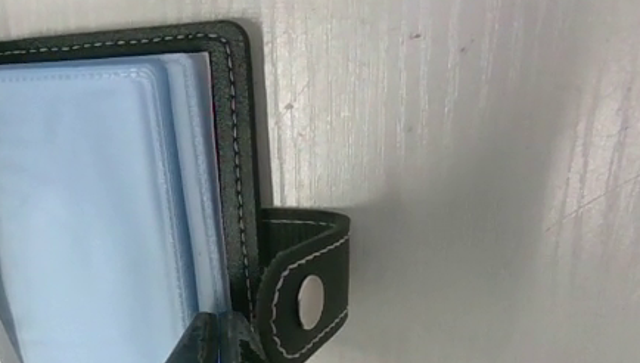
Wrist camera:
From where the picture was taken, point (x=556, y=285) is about 5.3 in away.
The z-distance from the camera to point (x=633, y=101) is 4.8 in.
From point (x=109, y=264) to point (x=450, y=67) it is 3.4 in.
